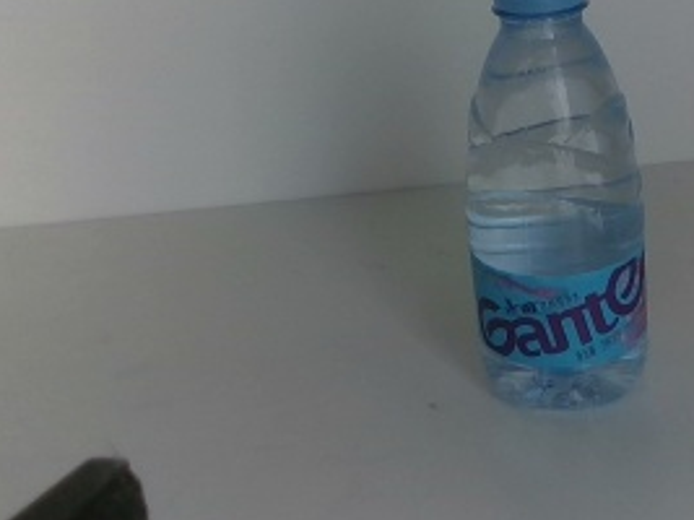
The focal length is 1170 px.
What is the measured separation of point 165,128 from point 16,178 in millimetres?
89

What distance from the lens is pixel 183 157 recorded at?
64.8 centimetres

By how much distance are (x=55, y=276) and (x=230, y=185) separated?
0.108 meters

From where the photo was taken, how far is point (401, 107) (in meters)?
0.626

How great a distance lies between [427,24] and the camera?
60.2 centimetres

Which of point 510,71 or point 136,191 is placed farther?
point 136,191

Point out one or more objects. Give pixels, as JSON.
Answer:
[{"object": "water bottle", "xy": [562, 198]}]

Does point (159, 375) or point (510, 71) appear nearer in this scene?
point (510, 71)

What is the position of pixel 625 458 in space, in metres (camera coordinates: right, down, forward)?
(0.097, 0.069, 0.406)

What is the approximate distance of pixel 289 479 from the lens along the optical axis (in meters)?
0.422

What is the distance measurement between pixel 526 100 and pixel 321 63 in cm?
24.1

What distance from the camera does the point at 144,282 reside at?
58.1 centimetres

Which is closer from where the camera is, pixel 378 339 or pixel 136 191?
pixel 378 339

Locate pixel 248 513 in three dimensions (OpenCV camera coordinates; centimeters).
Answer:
(-3.3, 8.6, 40.8)

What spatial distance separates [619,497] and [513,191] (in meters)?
0.109

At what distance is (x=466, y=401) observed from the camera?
452mm

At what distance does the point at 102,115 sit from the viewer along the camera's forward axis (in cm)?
63.9

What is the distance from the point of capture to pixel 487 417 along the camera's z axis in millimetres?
439
